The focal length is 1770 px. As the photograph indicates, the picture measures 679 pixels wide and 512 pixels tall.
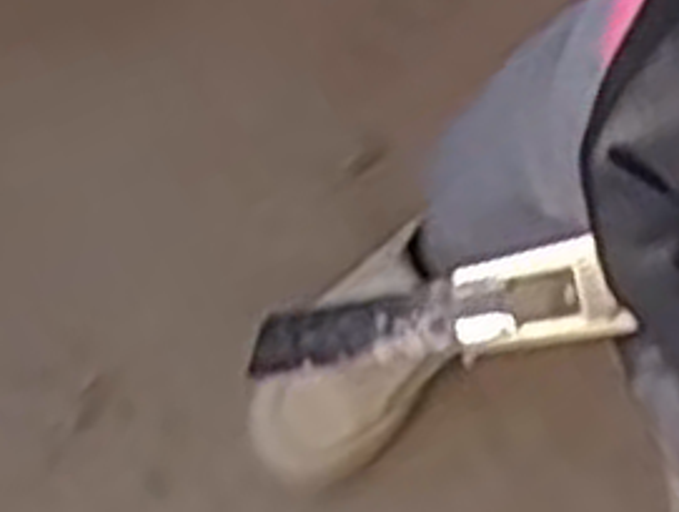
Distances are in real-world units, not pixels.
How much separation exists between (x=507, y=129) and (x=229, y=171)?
40.9 centimetres

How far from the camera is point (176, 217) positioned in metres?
1.264

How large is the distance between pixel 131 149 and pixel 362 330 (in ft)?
2.708

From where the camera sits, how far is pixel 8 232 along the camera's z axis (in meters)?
1.248

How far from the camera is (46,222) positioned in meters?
1.250

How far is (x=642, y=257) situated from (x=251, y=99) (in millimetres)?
914

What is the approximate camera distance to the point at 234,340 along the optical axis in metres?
1.246

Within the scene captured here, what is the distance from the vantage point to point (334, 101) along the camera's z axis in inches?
51.35

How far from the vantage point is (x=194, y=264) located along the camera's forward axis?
1.254 meters

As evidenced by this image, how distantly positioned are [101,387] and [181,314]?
0.249 feet

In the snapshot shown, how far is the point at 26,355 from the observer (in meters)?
1.227

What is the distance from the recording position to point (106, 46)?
4.193 ft

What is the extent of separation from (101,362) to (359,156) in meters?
0.240

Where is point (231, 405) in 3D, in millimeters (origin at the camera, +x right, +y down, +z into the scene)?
(-74, 102, 1221)

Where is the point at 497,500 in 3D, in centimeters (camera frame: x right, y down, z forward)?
(10.5, 16.3, 119.6)

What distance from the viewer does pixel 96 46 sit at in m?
1.276

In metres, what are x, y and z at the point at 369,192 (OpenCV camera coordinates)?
(0.022, -0.047, 1.285)

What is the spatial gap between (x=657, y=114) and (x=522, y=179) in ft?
1.638
